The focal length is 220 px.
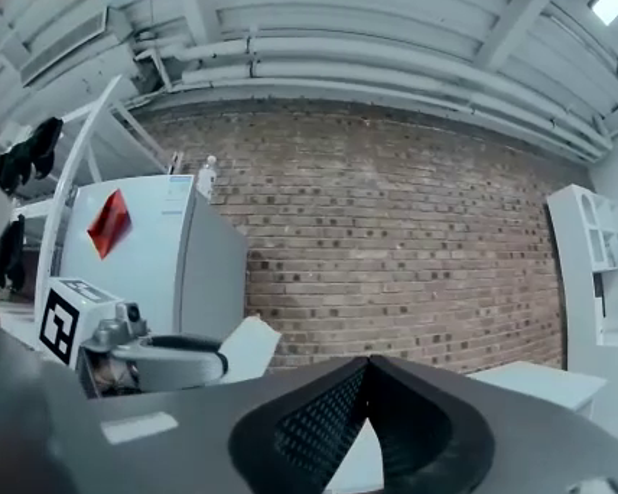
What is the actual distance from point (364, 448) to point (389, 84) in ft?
5.93

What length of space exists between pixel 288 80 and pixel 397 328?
1.57 meters

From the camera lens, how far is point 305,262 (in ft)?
3.62

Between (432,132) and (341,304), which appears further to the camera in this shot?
(432,132)

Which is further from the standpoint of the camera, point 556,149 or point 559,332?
point 556,149

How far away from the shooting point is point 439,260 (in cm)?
104.3

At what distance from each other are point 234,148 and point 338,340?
4.101ft

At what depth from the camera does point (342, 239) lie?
1.12 meters

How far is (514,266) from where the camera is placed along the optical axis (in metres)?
0.98

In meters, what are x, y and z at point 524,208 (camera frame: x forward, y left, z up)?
(1.059, -1.523, 0.297)

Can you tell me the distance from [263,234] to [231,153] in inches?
22.49

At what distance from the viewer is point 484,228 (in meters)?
1.06

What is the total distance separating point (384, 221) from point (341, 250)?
290mm

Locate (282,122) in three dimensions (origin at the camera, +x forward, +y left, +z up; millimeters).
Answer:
(1333, 202, 800)

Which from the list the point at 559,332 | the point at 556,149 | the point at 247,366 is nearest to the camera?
the point at 247,366

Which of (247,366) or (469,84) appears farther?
(469,84)

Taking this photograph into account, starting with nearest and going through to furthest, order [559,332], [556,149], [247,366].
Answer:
[247,366]
[559,332]
[556,149]

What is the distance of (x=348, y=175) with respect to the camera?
120.2 centimetres

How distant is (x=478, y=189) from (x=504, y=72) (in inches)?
42.26

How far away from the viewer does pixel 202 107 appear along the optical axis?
1428 mm

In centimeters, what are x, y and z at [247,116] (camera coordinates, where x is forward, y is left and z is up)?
(136.7, 44.3, 85.9)

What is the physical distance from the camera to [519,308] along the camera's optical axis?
915mm

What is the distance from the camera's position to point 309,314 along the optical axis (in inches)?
41.05
